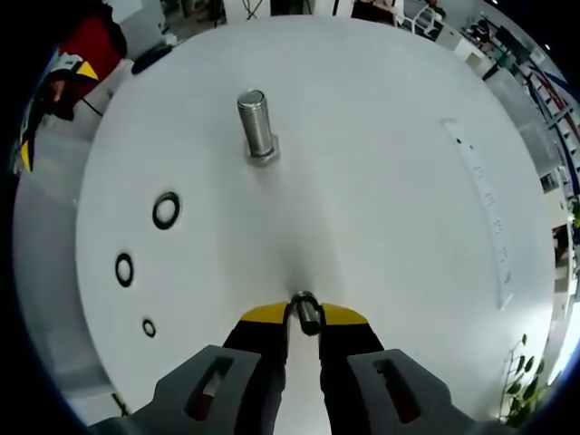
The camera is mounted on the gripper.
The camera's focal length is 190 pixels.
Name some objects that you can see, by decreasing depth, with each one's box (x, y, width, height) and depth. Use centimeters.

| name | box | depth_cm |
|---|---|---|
| black rubber ring | [152, 192, 28, 38] | 15.0 |
| large silver bolt | [237, 90, 41, 76] | 9.8 |

